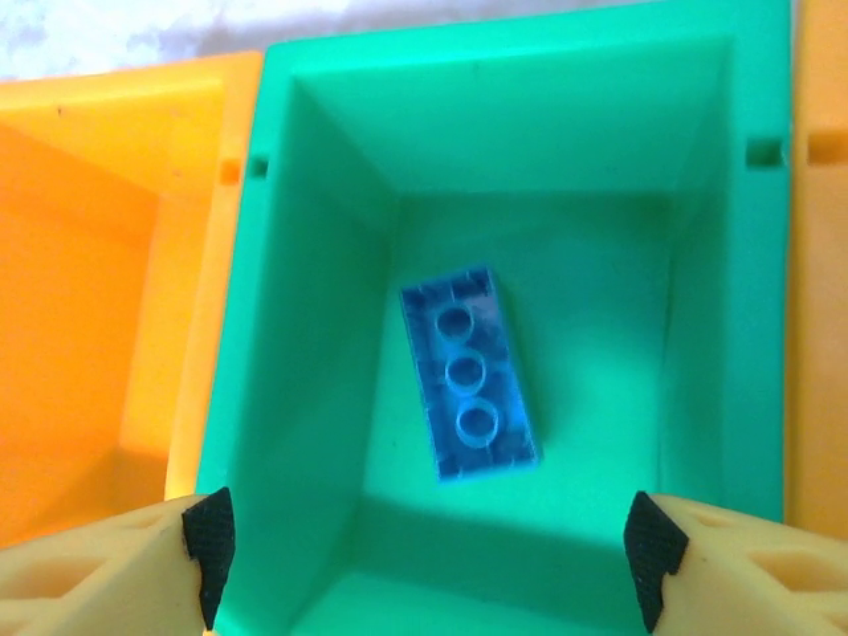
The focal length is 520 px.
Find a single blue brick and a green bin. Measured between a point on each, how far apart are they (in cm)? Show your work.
Single blue brick: pixel (468, 375), depth ~ 16.4 cm
Green bin: pixel (318, 305), depth ~ 15.4 cm
Gap across the image ~ 5.0 cm
Depth gap = 16.4 - 15.4 = 1.0 cm
Distance = sqrt(gap across the image**2 + depth gap**2) = sqrt(5.0**2 + 1.0**2) = 5.1 cm
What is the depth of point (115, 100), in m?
0.158
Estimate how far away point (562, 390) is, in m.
0.174
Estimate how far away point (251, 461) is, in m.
0.130
